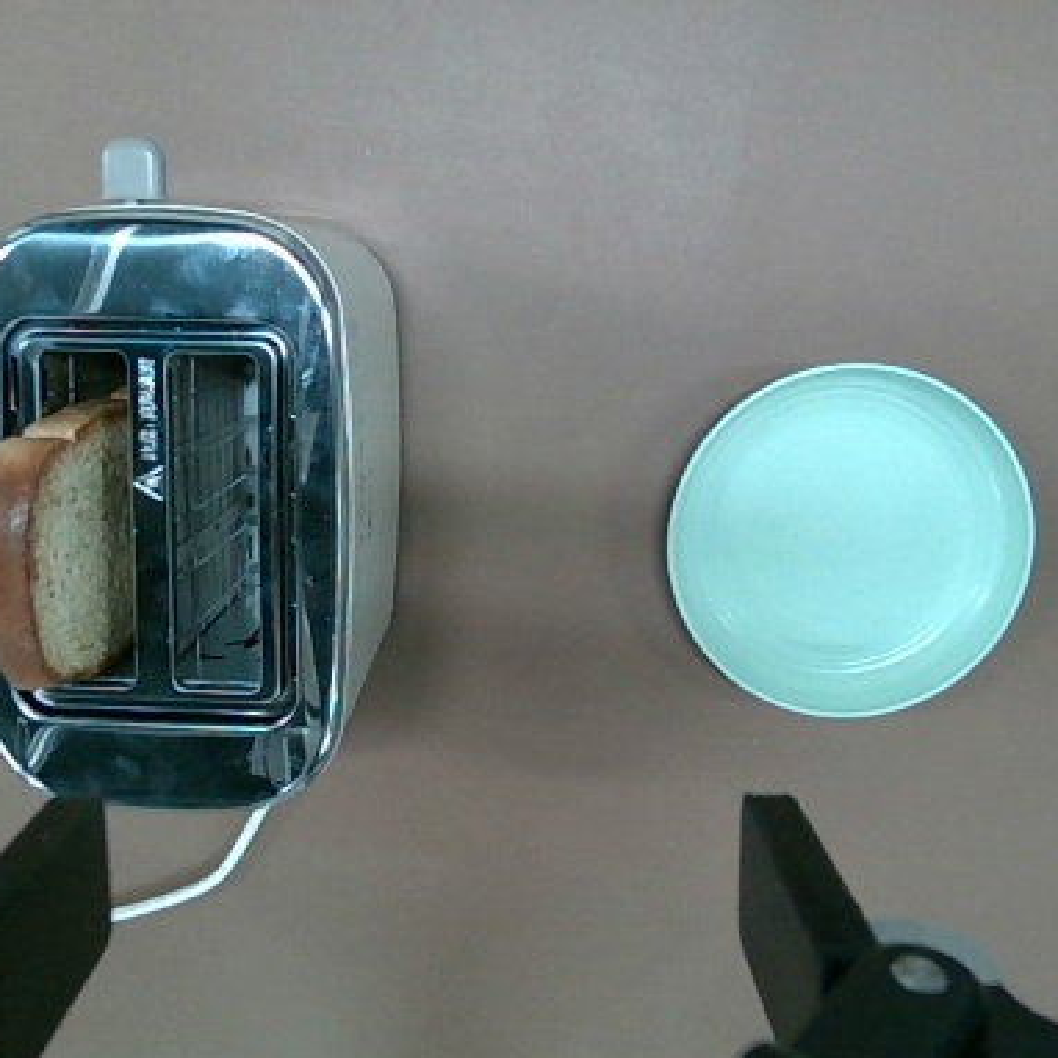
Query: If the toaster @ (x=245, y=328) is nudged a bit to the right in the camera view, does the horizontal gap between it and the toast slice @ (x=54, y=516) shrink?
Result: no
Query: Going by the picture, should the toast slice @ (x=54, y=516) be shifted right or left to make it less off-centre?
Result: right
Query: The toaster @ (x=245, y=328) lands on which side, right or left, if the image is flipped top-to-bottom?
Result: left
